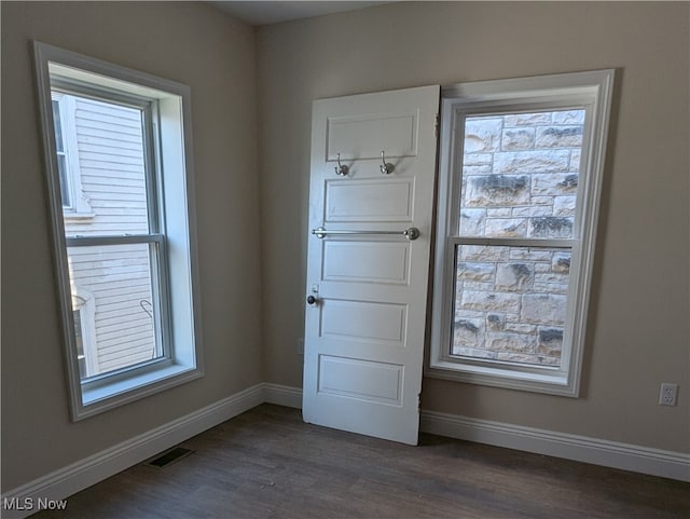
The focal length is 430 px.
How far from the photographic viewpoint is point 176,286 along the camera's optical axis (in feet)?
8.79

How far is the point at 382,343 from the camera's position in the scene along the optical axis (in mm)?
2682

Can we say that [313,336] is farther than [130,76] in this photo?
Yes

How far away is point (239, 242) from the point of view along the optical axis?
3.01 metres

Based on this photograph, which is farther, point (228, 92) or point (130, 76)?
point (228, 92)

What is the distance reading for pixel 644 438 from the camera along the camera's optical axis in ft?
7.57

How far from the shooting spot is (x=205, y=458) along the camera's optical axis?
2455 millimetres

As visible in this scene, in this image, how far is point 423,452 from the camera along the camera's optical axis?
8.27 feet

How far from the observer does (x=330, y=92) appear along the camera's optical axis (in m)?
2.83

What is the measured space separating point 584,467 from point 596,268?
43.5 inches

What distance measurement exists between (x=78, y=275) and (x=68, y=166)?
1.79ft

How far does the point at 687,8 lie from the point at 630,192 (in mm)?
871

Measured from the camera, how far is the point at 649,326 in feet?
7.35

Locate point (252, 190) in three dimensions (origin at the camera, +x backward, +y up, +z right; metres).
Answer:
(-3.09, 0.50, -0.66)

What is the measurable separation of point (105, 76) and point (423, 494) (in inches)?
102

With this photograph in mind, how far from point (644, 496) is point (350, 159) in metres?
2.38

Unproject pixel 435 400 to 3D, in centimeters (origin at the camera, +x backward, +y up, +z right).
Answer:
(-273, -90, 57)

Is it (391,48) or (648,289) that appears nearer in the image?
(648,289)

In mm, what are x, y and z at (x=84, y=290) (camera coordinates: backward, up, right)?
(-2223, -162, -1349)

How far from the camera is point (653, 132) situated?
84.2 inches

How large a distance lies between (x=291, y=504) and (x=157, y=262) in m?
1.57
